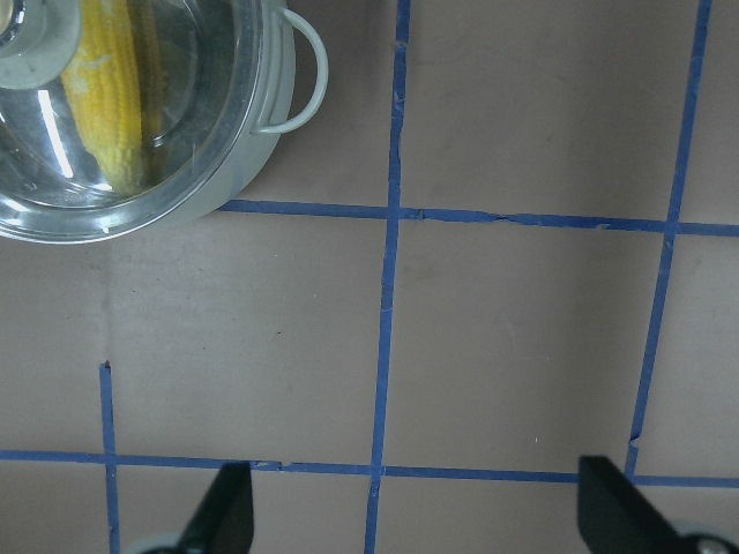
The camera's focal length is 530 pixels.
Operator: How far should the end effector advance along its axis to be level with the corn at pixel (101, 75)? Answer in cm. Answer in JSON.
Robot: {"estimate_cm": 19.3}
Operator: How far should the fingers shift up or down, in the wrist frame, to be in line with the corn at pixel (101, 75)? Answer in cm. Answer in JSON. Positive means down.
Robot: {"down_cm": -16.9}
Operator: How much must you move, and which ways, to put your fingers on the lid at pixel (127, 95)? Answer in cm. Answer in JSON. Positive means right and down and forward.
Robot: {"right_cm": -17.4, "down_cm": -16.0, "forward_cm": 20.7}
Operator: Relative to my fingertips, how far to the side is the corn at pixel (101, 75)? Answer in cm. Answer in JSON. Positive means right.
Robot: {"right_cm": -18.4}
